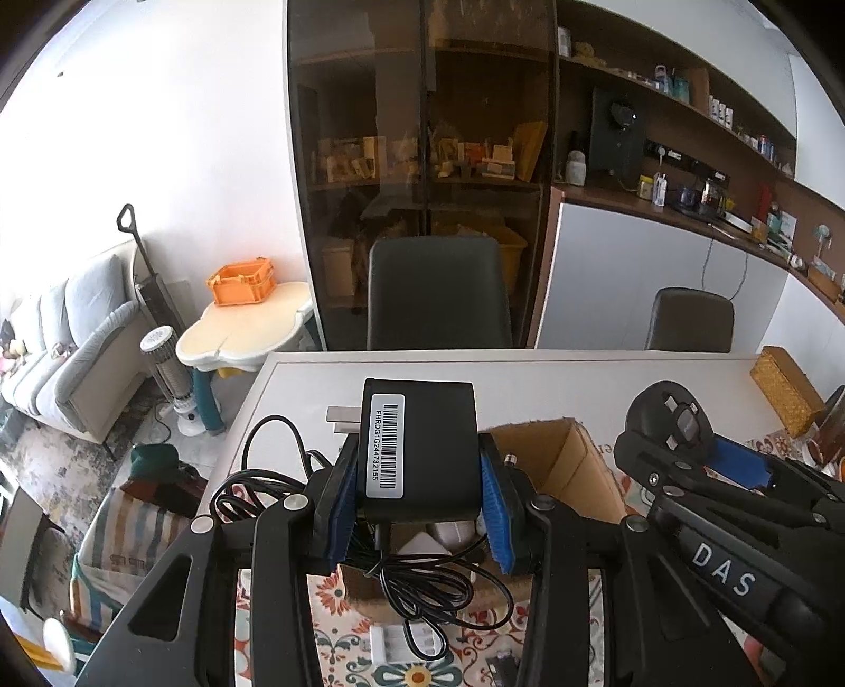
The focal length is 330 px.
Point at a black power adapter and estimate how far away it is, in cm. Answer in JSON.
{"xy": [418, 449], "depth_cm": 10.4}
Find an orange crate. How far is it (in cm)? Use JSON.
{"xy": [238, 282], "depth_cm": 125.5}
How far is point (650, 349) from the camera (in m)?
0.63
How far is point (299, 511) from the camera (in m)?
0.07
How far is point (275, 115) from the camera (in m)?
1.01
